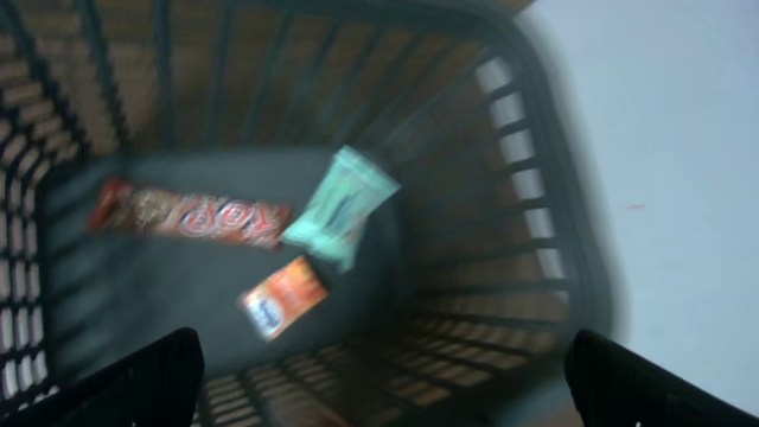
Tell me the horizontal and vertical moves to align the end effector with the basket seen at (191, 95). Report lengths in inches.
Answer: The move is 6.1 inches to the left and 0.9 inches up.
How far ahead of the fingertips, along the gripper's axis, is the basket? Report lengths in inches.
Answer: Around 9.8 inches forward.
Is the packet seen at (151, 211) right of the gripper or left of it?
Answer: left
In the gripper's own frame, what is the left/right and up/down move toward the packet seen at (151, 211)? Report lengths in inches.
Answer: Aligning the claw with the packet seen at (151, 211) in the tool frame takes 8.6 inches to the left and 3.4 inches down.
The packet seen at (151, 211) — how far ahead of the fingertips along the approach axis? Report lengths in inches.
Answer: 10.0 inches or so.
